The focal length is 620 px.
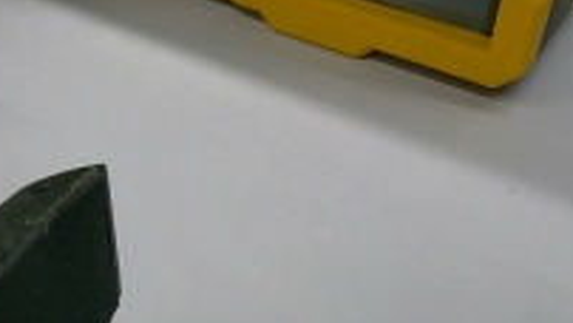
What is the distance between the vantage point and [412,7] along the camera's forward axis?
0.277m

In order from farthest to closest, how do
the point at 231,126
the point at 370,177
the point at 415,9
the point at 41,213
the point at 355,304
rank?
the point at 415,9 > the point at 231,126 > the point at 370,177 > the point at 355,304 > the point at 41,213

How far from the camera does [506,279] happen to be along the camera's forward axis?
18.3 cm

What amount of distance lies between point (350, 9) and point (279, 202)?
4.42 inches

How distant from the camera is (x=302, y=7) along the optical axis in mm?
292

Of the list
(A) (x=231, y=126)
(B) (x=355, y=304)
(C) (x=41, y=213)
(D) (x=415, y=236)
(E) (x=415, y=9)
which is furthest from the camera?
(E) (x=415, y=9)

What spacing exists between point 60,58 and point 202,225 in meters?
0.130

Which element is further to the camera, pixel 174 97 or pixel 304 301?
pixel 174 97

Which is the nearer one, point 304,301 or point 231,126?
point 304,301

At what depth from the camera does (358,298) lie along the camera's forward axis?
176 mm

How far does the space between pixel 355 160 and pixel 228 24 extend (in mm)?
126

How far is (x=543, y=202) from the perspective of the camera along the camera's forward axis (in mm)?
211

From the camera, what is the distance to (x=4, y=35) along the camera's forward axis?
30.0cm

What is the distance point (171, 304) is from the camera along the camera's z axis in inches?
6.87

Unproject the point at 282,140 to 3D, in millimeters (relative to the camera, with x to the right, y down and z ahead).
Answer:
(-1, -8, 238)

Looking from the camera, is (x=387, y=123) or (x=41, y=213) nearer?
(x=41, y=213)

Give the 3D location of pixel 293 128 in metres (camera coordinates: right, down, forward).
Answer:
(0.003, -0.013, 0.244)

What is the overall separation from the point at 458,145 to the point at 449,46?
0.157ft

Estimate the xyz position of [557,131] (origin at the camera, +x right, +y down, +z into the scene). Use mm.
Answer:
(112, -12, 247)

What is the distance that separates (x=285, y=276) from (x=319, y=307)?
0.050 feet

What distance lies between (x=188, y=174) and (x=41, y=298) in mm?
145

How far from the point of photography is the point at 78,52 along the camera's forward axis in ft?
0.947

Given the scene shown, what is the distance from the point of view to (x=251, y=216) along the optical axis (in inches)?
8.02
